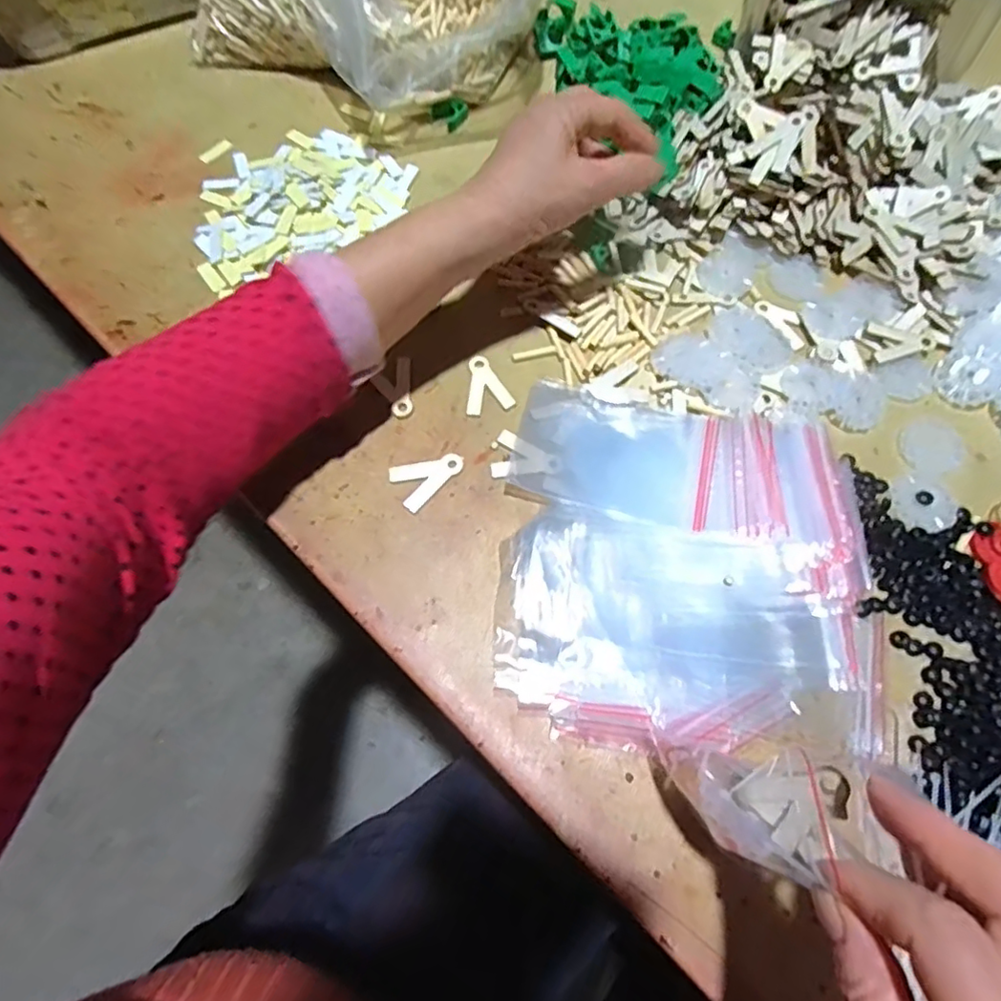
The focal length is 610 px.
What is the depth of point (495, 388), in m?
0.403
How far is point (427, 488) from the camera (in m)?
0.377
